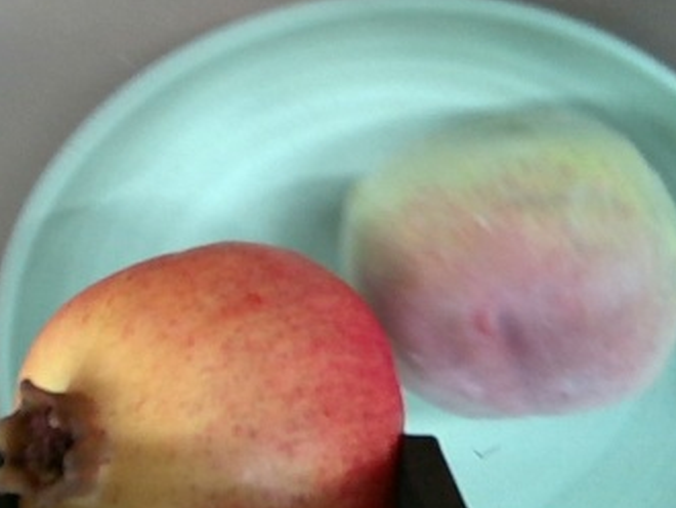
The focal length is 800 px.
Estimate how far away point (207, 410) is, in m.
0.123
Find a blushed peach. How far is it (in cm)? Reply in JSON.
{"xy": [521, 263], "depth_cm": 16.8}
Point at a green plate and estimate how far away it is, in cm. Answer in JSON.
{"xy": [87, 226], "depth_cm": 22.4}
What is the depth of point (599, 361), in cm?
17.0
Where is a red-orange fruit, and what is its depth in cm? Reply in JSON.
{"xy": [212, 439], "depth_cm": 12.1}
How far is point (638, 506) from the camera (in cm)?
23.9
